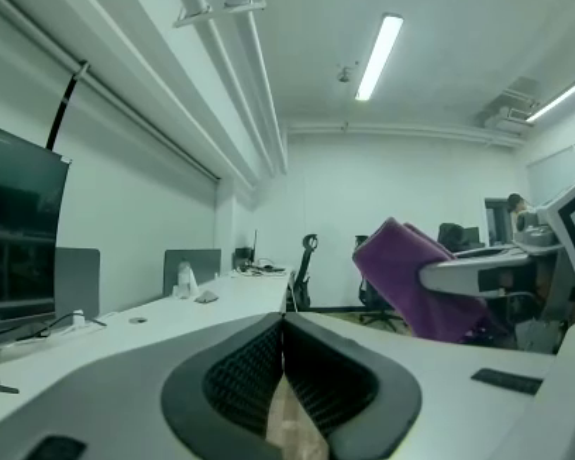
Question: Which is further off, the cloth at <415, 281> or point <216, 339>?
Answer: cloth at <415, 281>

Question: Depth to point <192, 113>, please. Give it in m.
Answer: 1.35

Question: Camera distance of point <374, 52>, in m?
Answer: 1.62

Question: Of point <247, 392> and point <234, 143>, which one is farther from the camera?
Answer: point <234, 143>

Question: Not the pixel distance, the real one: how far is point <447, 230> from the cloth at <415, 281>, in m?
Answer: 1.88

